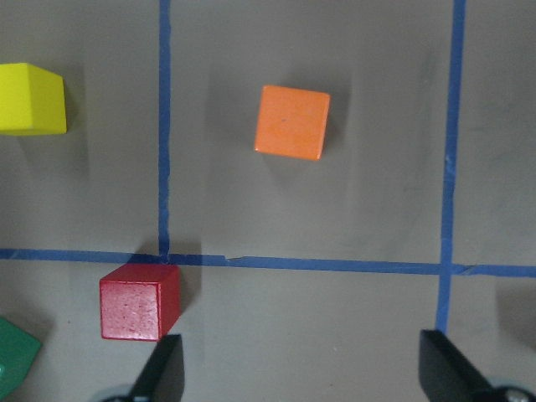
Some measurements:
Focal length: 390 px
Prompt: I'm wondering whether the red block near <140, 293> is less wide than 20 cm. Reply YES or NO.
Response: YES

